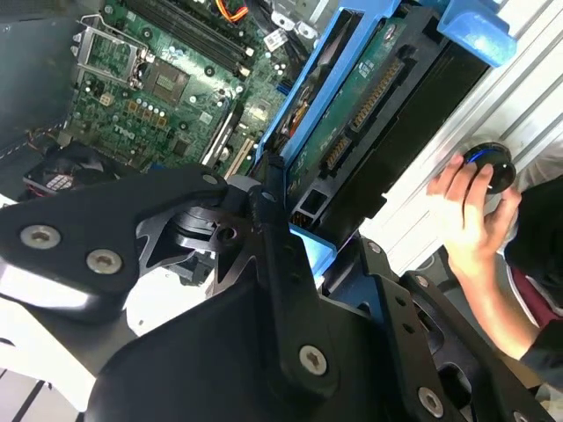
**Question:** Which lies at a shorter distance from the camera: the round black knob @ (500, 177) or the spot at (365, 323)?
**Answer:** the spot at (365, 323)

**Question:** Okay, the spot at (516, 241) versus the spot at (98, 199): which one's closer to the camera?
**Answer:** the spot at (98, 199)

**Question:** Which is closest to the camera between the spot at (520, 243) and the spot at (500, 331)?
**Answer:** the spot at (500, 331)

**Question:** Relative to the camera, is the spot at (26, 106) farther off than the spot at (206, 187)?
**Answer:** yep

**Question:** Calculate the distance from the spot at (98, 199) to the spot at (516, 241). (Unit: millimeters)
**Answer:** 881 millimeters

